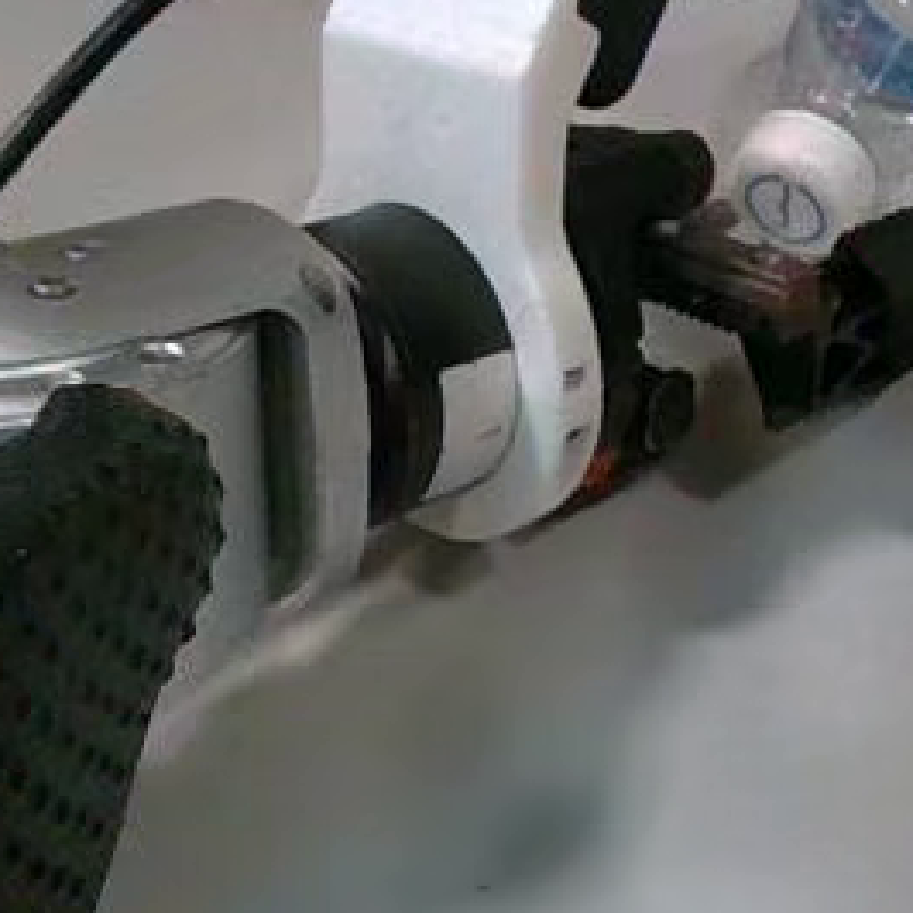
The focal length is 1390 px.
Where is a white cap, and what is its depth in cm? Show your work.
Location: (804, 176)
Opposite edges: (750, 134), (852, 221)
Size in pixels = sqrt((852 - 750)^2 + (221 - 134)^2) = 134 px
Real size: about 2.7 cm
Depth = focal length * real size / size in pixels = 1390 * 2.7 / 134 = 28.0 cm
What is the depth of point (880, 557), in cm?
23.7
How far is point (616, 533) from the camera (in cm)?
25.1
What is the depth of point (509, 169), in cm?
21.0
